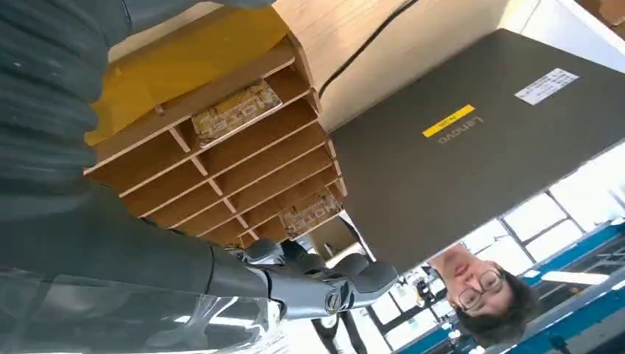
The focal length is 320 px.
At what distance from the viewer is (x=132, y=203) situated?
23.8 centimetres

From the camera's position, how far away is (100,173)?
0.734 feet

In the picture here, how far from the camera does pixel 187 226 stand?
272 millimetres

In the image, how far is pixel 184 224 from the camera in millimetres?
272

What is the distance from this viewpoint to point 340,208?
0.923ft
